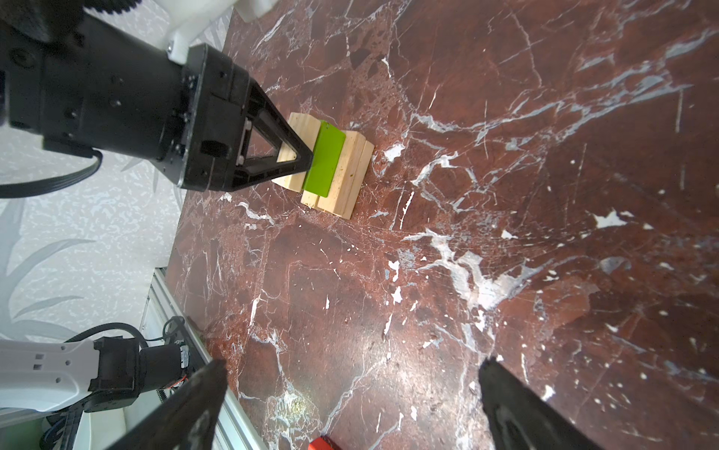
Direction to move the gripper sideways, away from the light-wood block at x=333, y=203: right.
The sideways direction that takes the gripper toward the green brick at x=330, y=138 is left.
